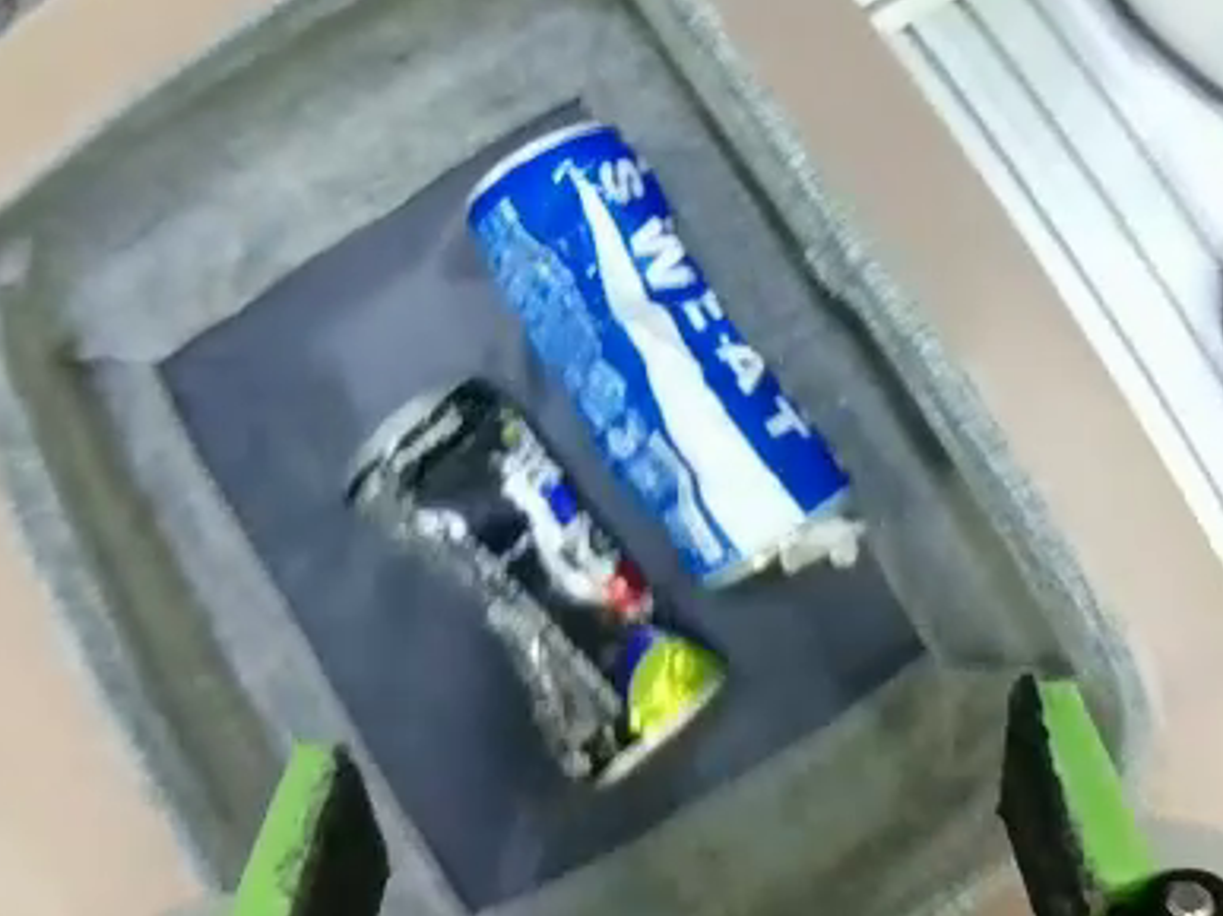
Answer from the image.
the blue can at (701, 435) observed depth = 28.6 cm
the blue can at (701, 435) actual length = 12.9 cm
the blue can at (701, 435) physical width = 4.4 cm
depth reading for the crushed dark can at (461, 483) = 29.8 cm
